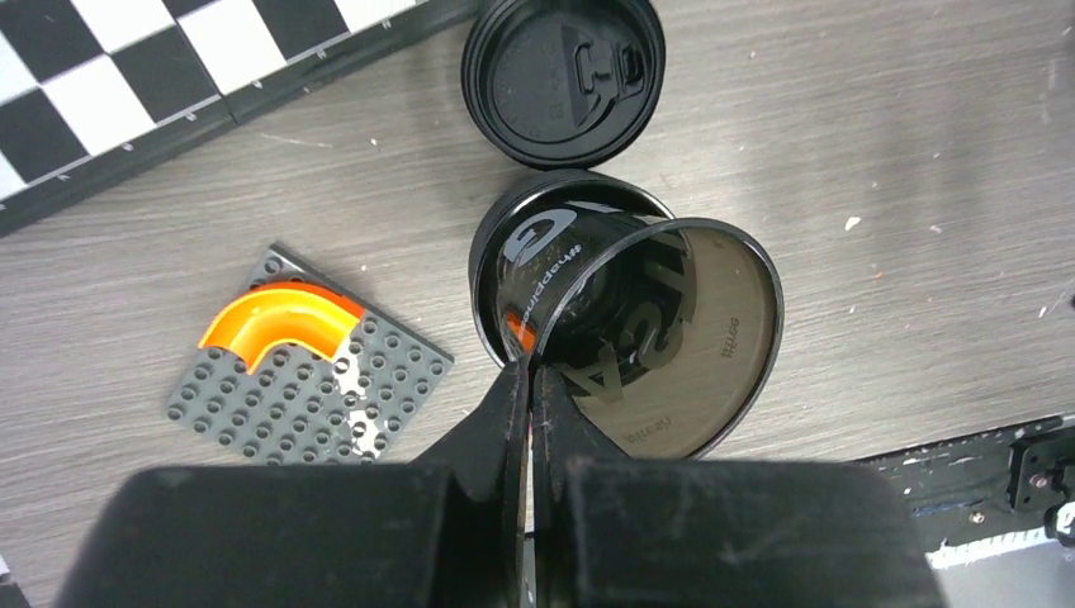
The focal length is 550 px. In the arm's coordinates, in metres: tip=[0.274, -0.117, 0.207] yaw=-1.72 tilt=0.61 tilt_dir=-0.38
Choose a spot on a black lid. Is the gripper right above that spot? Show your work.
Black lid: pixel (566, 56)
Where the gripper would land: (483, 250)
Error right in the picture ≈ 0.036 m
Error up in the picture ≈ 0.101 m
Picture right, in the arm's axes = (cos(yaw), sin(yaw)) = (cos(-1.72), sin(-1.72)) = (-0.149, -0.989)
Picture up, in the arm's axes = (-sin(yaw), cos(yaw)) = (0.989, -0.149)
Move = error right × picture right + error up × picture up = 0.036 × (-0.149, -0.989) + 0.101 × (0.989, -0.149) = (0.095, -0.051) m
Goal = tip + move = (0.274, -0.117) + (0.095, -0.051) = (0.369, -0.168) m
Length of the move = √(0.095² + (-0.051)²) = 0.108 m
Lined up (within 0.02 m)? 0.108 ≥ 0.02, so no
